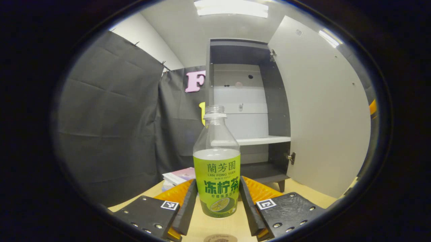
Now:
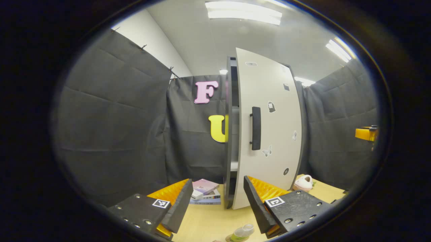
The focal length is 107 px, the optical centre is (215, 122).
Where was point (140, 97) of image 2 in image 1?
[131, 87]
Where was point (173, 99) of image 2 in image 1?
[165, 90]
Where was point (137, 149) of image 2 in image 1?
[127, 136]
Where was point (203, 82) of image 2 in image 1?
[194, 72]
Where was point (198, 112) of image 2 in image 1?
[189, 100]
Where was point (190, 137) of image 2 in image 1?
[180, 125]
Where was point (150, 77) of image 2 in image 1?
[142, 69]
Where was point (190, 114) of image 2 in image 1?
[180, 102]
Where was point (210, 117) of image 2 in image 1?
[200, 104]
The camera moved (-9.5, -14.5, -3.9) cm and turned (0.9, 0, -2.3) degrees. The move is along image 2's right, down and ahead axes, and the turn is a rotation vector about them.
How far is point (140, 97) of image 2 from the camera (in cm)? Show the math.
Same point in image 1: (131, 87)
Lens distortion: too large to triangulate
Estimated depth ~ 79.6 cm
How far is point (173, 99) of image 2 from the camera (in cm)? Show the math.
Same point in image 1: (165, 90)
Lens distortion: too large to triangulate
Estimated depth ~ 123.3 cm
